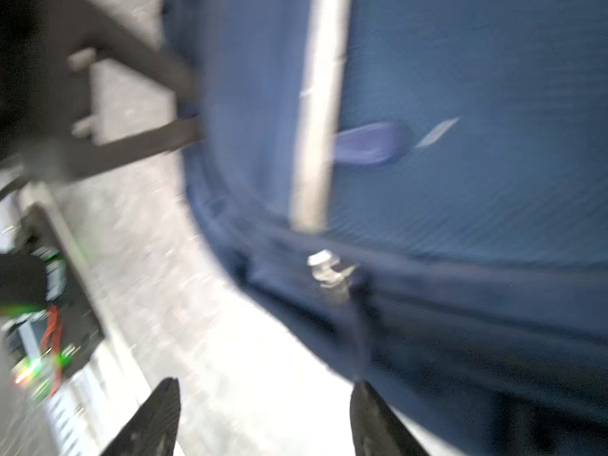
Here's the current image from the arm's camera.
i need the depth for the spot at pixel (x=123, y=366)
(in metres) It's roughly 0.245 m from the lens.
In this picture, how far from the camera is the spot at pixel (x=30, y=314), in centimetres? It's 26.8 cm away.
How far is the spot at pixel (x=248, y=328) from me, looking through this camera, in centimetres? Approximately 20.6 cm.
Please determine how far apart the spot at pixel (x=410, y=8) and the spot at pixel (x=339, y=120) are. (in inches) Looks like 1.6 in.
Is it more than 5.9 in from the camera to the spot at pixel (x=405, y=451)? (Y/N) N
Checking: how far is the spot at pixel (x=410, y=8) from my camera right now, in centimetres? Somewhere near 10.0 cm.
